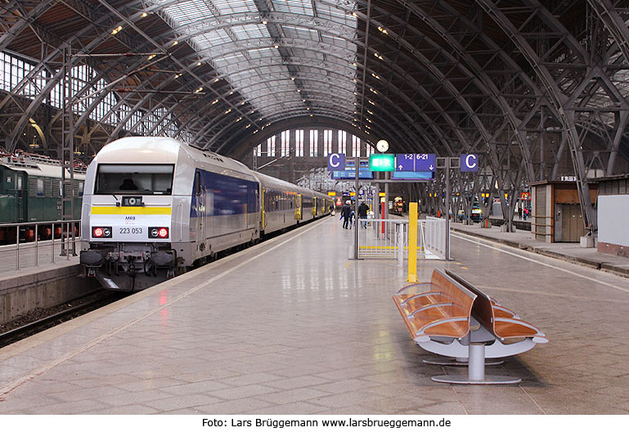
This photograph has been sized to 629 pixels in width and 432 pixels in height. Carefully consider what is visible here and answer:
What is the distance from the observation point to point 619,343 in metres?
7.34

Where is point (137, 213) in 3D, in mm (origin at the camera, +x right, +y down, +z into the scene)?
(-3668, -59, 13266)

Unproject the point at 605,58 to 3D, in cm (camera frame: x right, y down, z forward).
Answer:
(1026, -555, 2252)

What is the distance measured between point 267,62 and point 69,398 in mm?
53787

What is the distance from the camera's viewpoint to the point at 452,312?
20.9ft

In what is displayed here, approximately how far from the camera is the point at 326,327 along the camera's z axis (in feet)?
26.6

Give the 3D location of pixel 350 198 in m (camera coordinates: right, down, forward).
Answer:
(3.37, -1.65, 59.78)

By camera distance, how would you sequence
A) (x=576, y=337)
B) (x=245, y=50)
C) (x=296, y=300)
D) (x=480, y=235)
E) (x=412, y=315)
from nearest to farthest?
(x=412, y=315) < (x=576, y=337) < (x=296, y=300) < (x=480, y=235) < (x=245, y=50)

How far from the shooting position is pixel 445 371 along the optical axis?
5.99 metres

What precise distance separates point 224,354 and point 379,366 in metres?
1.64

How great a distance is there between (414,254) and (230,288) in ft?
12.2

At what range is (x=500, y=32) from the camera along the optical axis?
32312 millimetres

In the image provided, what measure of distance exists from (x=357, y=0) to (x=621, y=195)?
19.8 metres

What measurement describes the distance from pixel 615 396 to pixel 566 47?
95.7 feet

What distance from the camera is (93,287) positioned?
1653 cm

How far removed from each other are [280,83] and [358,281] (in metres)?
55.8

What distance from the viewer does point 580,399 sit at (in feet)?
16.7

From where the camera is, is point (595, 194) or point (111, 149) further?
point (595, 194)

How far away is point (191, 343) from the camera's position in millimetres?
7188

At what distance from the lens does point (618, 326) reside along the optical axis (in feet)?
27.7

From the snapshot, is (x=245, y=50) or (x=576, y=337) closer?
(x=576, y=337)

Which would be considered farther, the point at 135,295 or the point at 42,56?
the point at 42,56

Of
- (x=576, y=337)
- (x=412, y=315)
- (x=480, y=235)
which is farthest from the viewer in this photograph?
(x=480, y=235)
